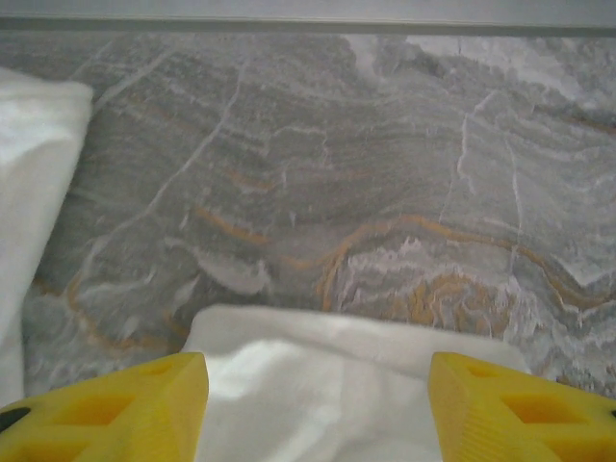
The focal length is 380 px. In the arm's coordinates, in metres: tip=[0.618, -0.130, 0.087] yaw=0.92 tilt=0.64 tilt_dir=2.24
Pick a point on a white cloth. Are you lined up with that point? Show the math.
White cloth: pixel (311, 387)
Going straight down, the gripper lands at: (292, 346)
Error right in the image ≈ 0.007 m
Error up in the image ≈ -0.016 m
Image right, in the arm's axes = (cos(yaw), sin(yaw)) = (cos(0.92), sin(0.92)) = (0.606, 0.796)
Image up, in the arm's axes = (-sin(yaw), cos(yaw)) = (-0.796, 0.606)
Move = error right × image right + error up × image up = 0.007 × (0.606, 0.796) + (-0.016) × (-0.796, 0.606) = (0.017, -0.004) m
Goal = tip + move = (0.618, -0.130) + (0.017, -0.004) = (0.635, -0.134) m
Distance to move = √(0.017² + (-0.004)²) = 0.017 m
Lined up (within 0.02 m)? 0.017 < 0.02, so yes
